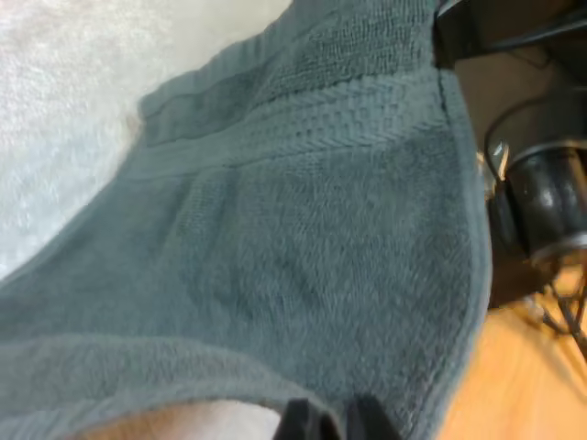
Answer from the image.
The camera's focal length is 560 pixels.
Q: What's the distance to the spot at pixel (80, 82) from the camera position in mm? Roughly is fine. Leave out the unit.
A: 394
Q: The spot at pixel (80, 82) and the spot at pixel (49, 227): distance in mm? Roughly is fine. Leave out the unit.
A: 111
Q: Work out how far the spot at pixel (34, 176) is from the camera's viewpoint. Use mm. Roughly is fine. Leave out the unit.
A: 356
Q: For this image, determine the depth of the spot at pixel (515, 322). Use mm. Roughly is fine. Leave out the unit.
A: 511
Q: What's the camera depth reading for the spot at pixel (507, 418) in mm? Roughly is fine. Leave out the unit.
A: 466
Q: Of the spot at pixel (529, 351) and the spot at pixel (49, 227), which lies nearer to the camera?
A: spot at pixel (49, 227)
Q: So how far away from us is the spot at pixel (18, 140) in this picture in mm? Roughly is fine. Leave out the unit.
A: 359
